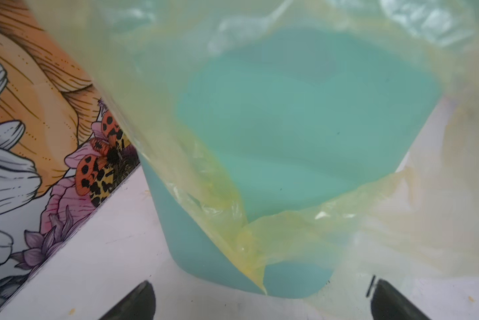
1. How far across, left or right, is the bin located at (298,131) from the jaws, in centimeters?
1.7 right
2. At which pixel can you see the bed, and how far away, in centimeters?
not in view
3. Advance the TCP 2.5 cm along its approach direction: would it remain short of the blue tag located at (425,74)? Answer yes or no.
blue tag not found
